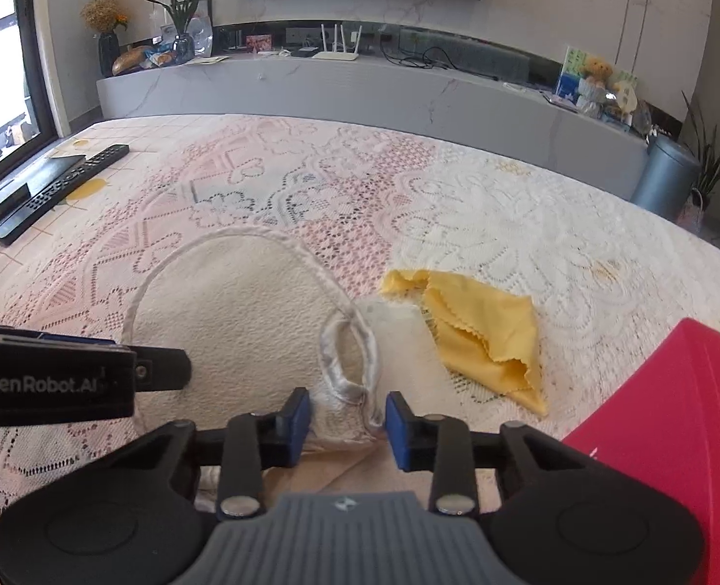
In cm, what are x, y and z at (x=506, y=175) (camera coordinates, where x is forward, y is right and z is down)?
(39.6, 17.4, -14.0)

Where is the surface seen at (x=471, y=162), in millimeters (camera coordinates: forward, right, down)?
(410, 134, -158)

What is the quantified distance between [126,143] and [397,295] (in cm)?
47.7

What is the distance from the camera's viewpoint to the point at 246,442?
7.5 cm

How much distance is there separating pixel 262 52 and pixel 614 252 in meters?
1.886

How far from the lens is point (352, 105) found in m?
1.495

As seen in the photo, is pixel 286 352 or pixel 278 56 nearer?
pixel 286 352

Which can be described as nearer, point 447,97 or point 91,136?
point 91,136

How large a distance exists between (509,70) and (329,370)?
71.91 inches

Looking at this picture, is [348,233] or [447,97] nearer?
[348,233]

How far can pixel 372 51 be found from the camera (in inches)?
58.21

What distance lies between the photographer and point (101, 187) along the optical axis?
0.344m

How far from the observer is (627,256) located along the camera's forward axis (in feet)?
1.001

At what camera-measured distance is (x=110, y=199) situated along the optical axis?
32.2 centimetres

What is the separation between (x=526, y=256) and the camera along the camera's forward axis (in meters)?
0.284

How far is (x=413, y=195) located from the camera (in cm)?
33.4

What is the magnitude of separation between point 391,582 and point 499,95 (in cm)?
162.5
